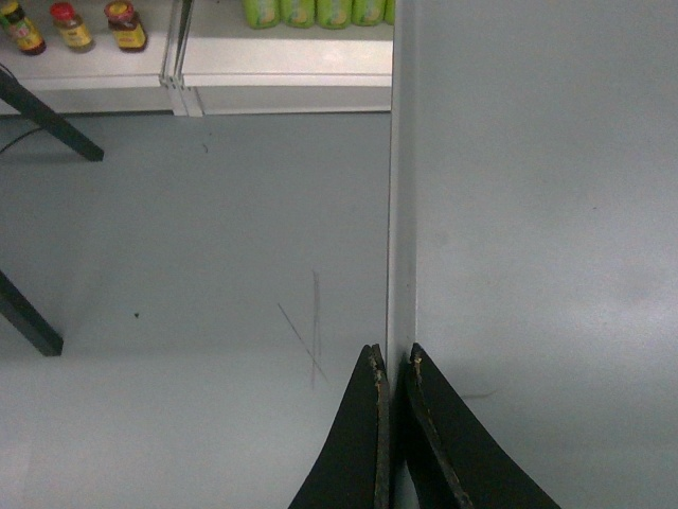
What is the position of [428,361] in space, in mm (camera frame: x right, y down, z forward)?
(16, 20, 88)

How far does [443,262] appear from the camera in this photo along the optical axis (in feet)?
0.372

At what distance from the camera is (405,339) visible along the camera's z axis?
3.56 inches

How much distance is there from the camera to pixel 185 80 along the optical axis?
1.108m

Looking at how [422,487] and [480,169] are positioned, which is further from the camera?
[480,169]

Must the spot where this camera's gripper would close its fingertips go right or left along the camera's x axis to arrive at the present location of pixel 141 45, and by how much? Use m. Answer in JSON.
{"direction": "left", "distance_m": 0.546}

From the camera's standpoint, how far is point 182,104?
3.852ft

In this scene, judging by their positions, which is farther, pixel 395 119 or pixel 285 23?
pixel 285 23

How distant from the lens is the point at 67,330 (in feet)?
3.125

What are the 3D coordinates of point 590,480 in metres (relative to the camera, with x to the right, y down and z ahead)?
(0.056, 0.051, 0.099)

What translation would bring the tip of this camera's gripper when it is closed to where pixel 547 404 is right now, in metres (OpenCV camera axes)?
(0.039, 0.012, 0.003)

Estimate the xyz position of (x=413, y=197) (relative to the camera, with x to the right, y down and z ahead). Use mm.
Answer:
(18, -18, 118)

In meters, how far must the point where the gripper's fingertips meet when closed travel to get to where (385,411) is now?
0.024

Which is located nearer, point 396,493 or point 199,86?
point 396,493

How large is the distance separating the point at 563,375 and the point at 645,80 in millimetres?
96

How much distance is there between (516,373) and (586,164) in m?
0.064

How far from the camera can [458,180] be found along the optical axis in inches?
4.74

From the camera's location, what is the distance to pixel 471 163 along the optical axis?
0.401 ft

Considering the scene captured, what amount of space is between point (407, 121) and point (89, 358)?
1027 mm

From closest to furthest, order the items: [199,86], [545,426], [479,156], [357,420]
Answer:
[357,420]
[545,426]
[479,156]
[199,86]

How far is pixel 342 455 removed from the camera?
0.219ft

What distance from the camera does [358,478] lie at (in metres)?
0.063

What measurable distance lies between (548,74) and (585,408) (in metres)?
0.097

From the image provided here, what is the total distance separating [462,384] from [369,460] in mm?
47

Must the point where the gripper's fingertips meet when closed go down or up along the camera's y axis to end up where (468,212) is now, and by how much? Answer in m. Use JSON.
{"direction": "up", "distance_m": 0.036}

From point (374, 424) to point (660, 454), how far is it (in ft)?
0.250

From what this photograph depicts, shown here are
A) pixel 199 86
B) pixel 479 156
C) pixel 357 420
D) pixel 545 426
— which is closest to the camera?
pixel 357 420
